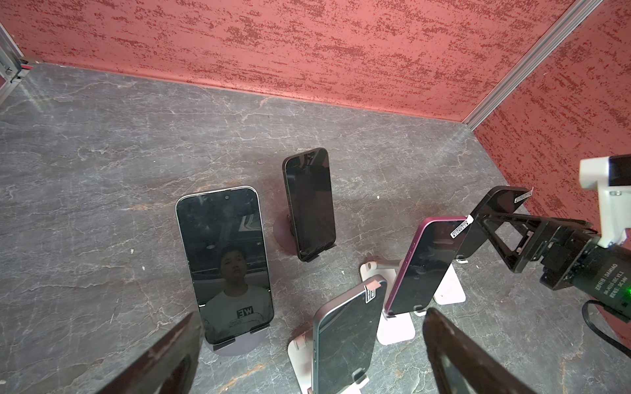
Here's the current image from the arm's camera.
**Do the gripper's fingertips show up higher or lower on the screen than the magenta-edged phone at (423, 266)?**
In the picture, the gripper's fingertips appear lower than the magenta-edged phone at (423, 266).

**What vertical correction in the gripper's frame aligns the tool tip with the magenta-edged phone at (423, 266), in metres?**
Go 0.106 metres down.

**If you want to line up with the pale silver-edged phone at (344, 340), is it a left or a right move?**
That's right.

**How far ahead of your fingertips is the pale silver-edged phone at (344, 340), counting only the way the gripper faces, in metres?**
Around 0.058 metres forward.

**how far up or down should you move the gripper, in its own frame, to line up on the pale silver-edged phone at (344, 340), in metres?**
Move 0.104 metres down.

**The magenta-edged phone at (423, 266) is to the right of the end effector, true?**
yes

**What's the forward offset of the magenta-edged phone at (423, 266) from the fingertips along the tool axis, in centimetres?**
14.2 centimetres along the approach axis.

